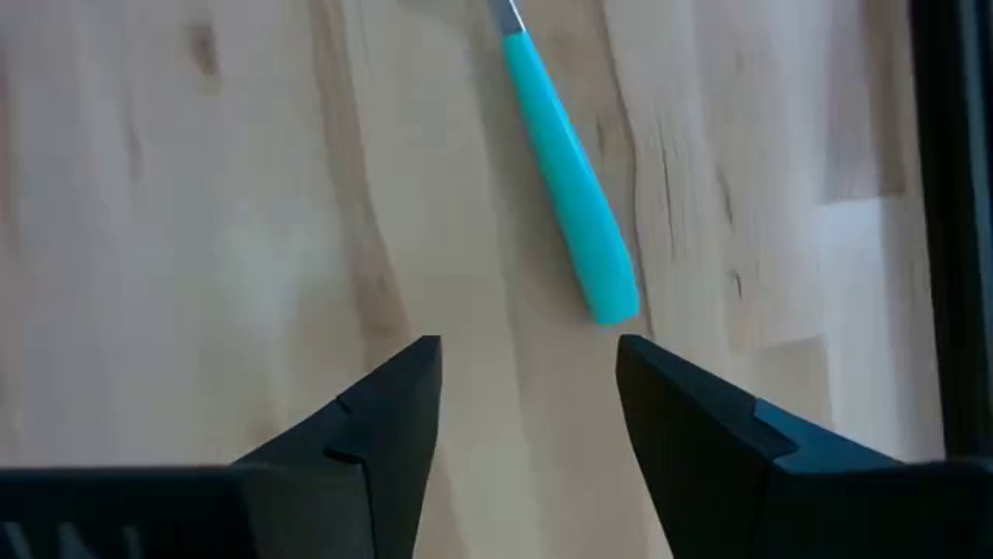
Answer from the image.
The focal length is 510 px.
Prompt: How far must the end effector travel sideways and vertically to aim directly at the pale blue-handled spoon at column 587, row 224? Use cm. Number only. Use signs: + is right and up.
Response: (2.2, 1.1)

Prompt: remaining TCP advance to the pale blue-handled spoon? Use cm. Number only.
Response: 8.0

